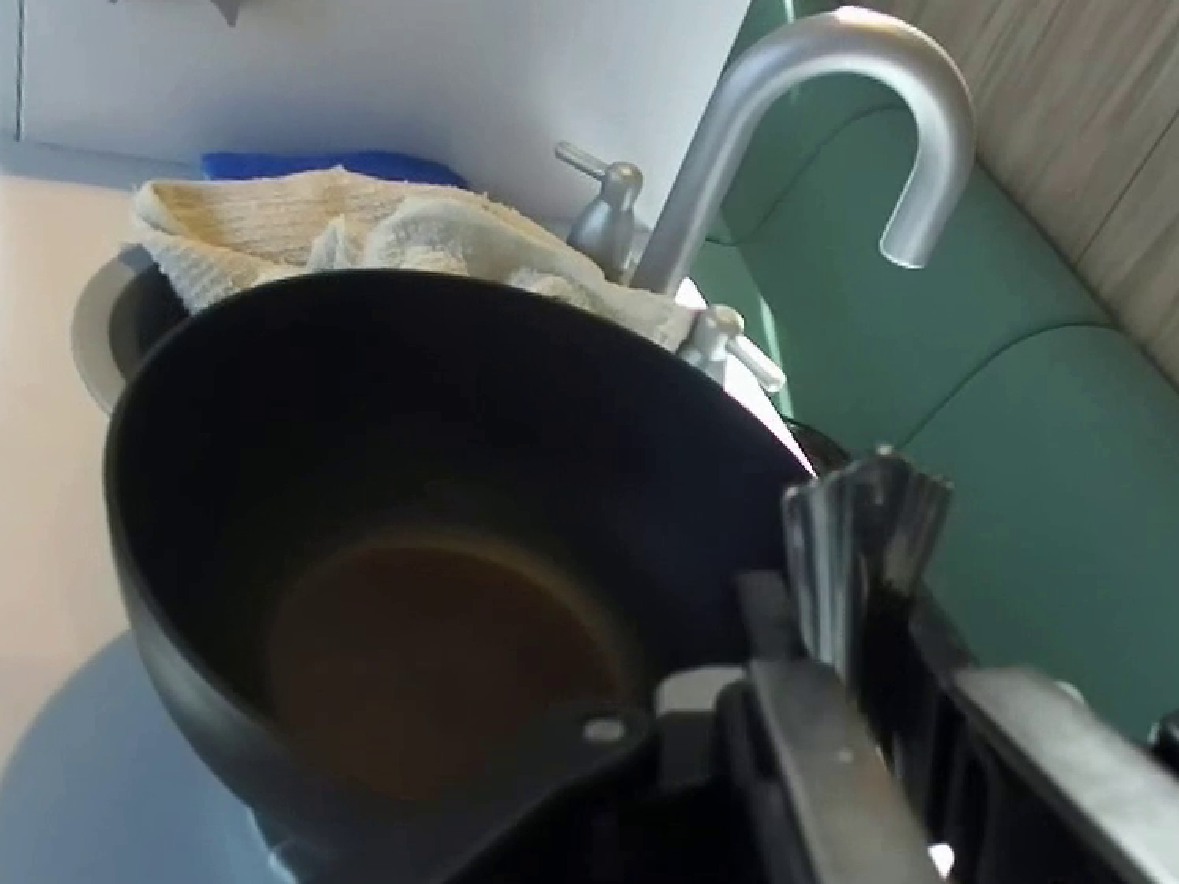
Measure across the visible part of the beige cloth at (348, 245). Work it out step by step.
True span ≈ 16.5 cm
Endpoints: (135, 228), (596, 266)
Span in the image = √((596 - 135)² + (266 - 228)²) = 463 px
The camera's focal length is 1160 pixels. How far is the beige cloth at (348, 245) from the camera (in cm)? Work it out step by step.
Distance from the camera = focal length · true span / span in the image = 1160 · 16.5 / 463 = 41.3 cm
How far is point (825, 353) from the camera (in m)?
2.088
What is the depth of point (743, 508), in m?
0.303
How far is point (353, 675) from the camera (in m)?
0.278
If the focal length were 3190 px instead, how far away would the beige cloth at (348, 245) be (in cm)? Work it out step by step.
Distance from the camera = focal length · true span / span in the image = 3190 · 16.5 / 463 = 113.7 cm
